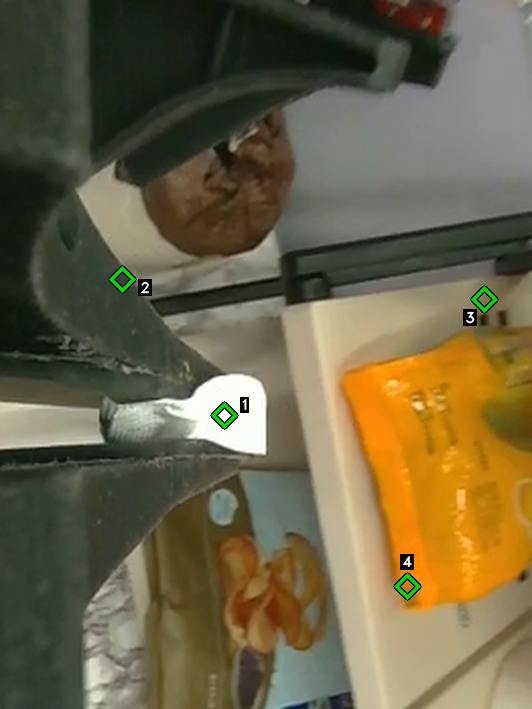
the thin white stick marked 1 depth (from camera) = 127 mm
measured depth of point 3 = 512 mm
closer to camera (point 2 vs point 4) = Point 2
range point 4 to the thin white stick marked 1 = 305 mm
